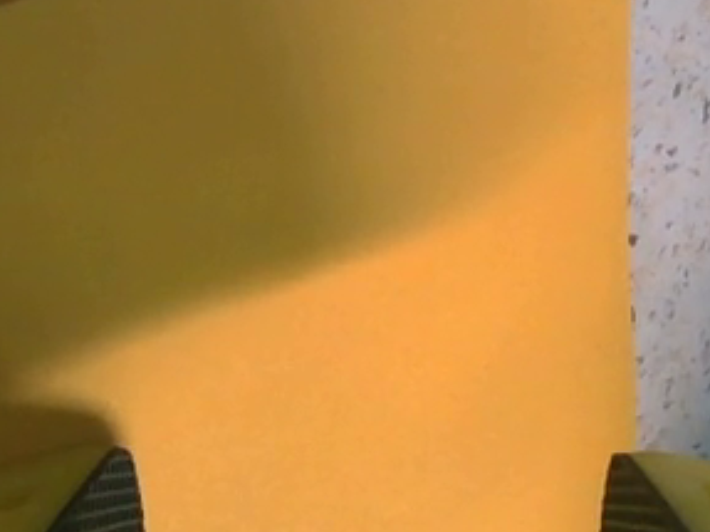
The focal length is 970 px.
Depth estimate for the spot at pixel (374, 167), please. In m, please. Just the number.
0.10
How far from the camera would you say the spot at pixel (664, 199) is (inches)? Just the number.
6
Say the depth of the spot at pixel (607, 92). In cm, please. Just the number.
13
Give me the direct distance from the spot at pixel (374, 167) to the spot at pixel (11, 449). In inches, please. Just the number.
2
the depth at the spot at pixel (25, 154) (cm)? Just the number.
8
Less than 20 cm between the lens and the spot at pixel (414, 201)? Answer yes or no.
yes
